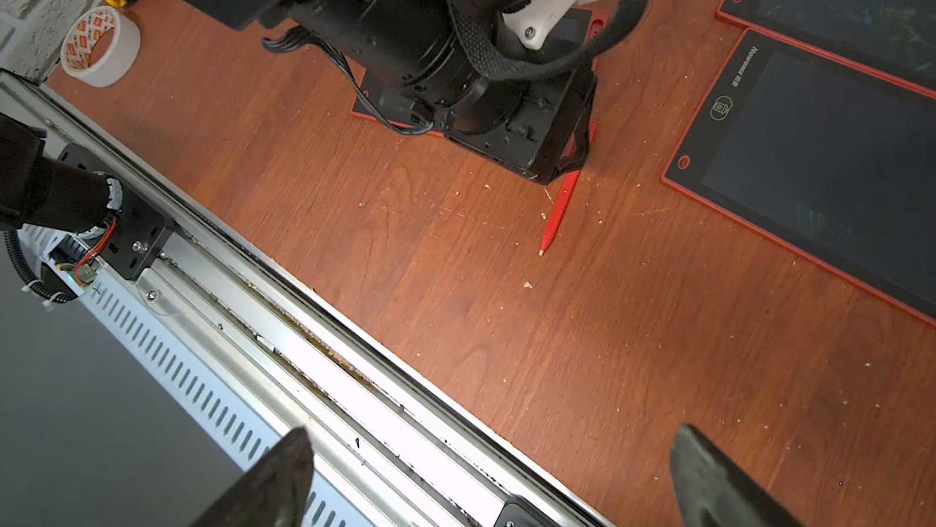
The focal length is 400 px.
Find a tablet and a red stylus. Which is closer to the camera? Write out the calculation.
Tablet: pixel (910, 193), depth ≈ 27.7 cm
Red stylus: pixel (546, 242), depth ≈ 32.0 cm
Comparison: 27.7 < 32.0
Closer: tablet
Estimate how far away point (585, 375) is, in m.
0.295
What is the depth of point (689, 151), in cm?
31.1
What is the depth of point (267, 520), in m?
0.070
